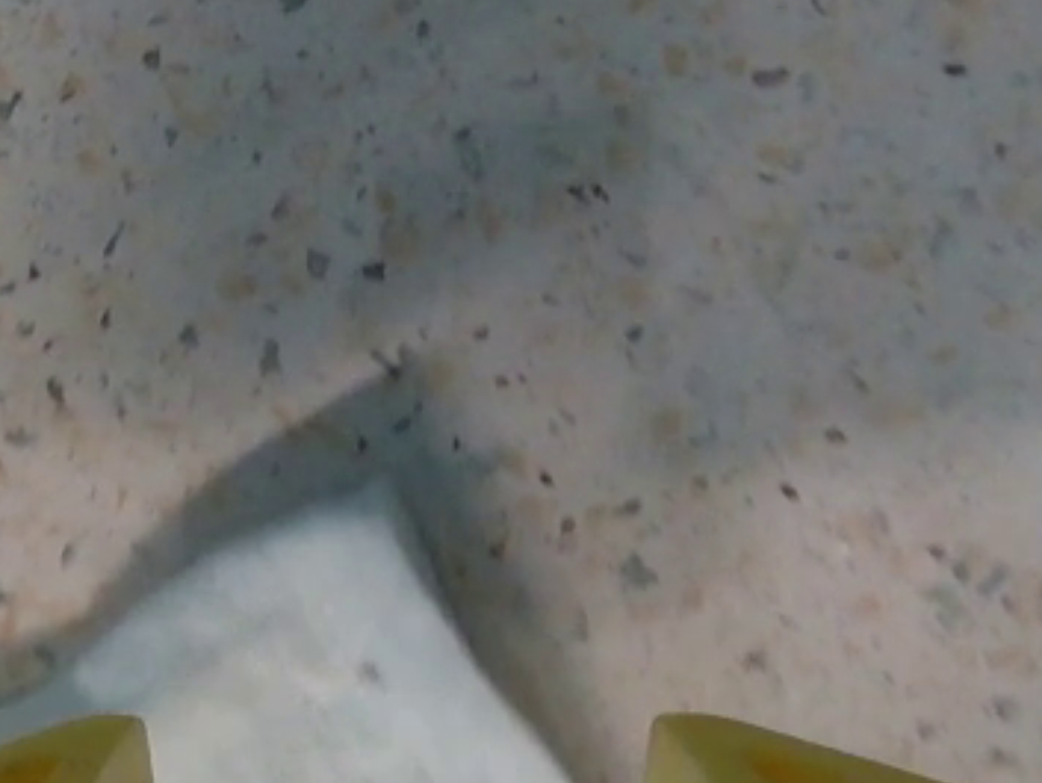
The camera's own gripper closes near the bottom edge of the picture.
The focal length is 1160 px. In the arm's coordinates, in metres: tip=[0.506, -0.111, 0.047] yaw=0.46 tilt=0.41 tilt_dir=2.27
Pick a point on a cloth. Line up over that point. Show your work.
Cloth: pixel (346, 716)
Going straight down, the gripper lands at: (422, 658)
Gap right in the image ≈ -0.008 m
Gap up in the image ≈ -0.006 m
Image right, in the arm's axes = (cos(yaw), sin(yaw)) = (cos(0.46), sin(0.46)) = (0.896, 0.444)
Image up, in the arm's axes = (-sin(yaw), cos(yaw)) = (-0.444, 0.896)
Move = gap right * image right + gap up * image up = -0.008 * (0.896, 0.444) + (-0.006) * (-0.444, 0.896) = (-0.005, -0.009) m
Goal = tip + move = (0.506, -0.111) + (-0.005, -0.009) = (0.501, -0.120) m
Distance to move = sqrt((-0.005)^2 + (-0.009)^2) = 0.010 m
Lined up before the move (within 0.02 m)? 0.010 < 0.02, so yes
